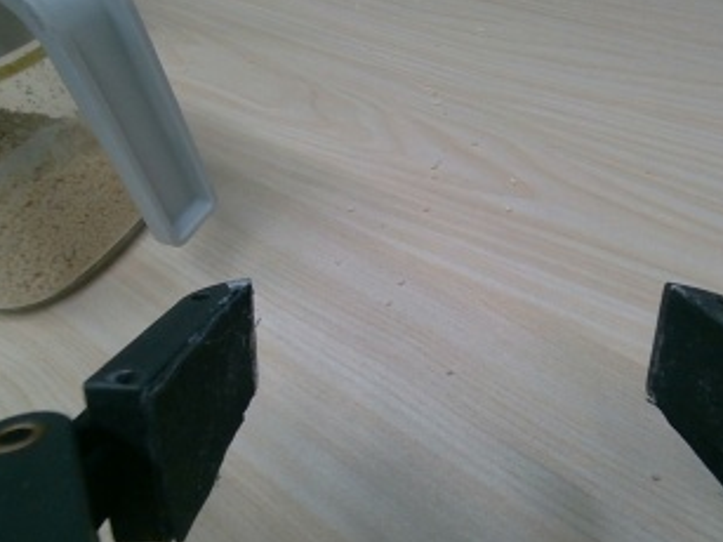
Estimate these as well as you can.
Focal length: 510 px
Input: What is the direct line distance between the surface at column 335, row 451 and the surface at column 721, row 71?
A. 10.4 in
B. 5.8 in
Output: A. 10.4 in
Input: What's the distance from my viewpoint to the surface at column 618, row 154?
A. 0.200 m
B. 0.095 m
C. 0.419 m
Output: A. 0.200 m
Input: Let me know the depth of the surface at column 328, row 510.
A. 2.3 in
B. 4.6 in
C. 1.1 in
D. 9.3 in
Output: B. 4.6 in
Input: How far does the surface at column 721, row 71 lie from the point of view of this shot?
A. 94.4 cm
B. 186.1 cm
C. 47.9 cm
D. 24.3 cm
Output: D. 24.3 cm
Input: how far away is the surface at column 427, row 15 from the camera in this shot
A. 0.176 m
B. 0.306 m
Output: B. 0.306 m
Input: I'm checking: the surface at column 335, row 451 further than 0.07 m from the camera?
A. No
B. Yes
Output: B. Yes
